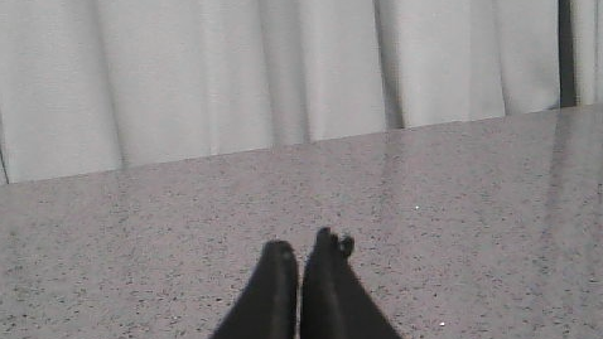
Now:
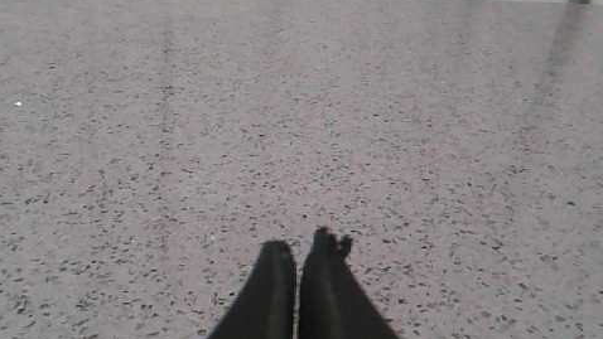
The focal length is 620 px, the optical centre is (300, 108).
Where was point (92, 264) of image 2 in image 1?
out of view
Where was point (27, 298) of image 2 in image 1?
out of view
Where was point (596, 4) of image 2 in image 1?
[410, 126]
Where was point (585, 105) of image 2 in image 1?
[404, 240]
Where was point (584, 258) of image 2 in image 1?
out of view
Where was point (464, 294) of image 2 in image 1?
out of view
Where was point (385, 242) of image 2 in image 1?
out of view
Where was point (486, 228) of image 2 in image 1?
out of view
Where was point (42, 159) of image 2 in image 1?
out of view
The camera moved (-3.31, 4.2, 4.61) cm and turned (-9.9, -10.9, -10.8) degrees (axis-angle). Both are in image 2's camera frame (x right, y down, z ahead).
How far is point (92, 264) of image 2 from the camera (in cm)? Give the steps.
Match in image 1: out of view, so can't triangulate
Estimated depth ~ 23.6 cm
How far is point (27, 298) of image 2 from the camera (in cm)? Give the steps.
Match in image 1: out of view, so can't triangulate
Estimated depth ~ 21.9 cm
